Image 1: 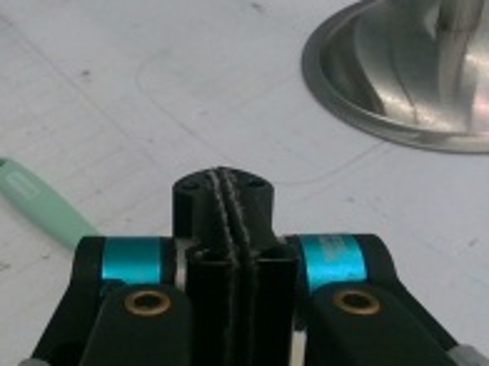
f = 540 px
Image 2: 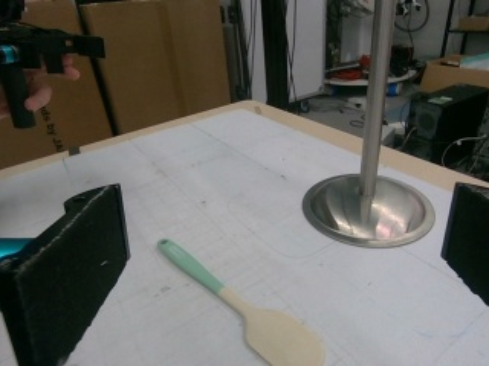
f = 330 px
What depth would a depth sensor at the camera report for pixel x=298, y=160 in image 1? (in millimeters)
roughly 249mm
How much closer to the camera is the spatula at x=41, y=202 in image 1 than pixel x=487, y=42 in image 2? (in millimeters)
2393mm
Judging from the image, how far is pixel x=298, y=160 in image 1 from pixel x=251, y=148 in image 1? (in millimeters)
roughly 24mm
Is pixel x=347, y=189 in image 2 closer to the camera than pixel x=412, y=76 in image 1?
no
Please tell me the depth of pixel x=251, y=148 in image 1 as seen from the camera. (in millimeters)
roughly 258mm
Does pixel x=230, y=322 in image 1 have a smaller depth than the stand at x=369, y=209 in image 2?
yes
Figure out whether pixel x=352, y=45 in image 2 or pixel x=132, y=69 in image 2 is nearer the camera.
pixel x=132, y=69 in image 2
